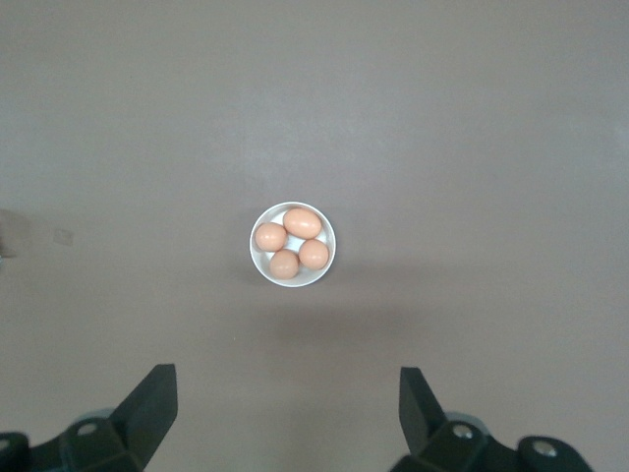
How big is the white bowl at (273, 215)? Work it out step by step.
Real size: about 12.1 cm
Edge pixels: (250, 244), (335, 244)
Size in pixels = 335 - 250 = 85 px
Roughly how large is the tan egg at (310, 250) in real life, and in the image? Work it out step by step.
Real size: about 4.3 cm
Edge pixels: (303, 243), (325, 265)
Size in pixels = sqrt((325 - 303)^2 + (265 - 243)^2) = 31 px
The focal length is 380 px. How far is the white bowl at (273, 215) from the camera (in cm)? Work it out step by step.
Depth = focal length * real size / size in pixels = 380 * 12.1 / 85 = 54.1 cm
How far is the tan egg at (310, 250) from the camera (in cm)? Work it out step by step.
Depth = focal length * real size / size in pixels = 380 * 4.3 / 31 = 52.7 cm
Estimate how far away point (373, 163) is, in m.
0.561
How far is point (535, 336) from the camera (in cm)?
59.1
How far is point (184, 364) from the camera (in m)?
0.600
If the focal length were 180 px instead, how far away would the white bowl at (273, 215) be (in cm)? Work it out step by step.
Depth = focal length * real size / size in pixels = 180 * 12.1 / 85 = 25.6 cm
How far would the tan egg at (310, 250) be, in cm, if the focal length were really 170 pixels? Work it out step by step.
Depth = focal length * real size / size in pixels = 170 * 4.3 / 31 = 23.6 cm
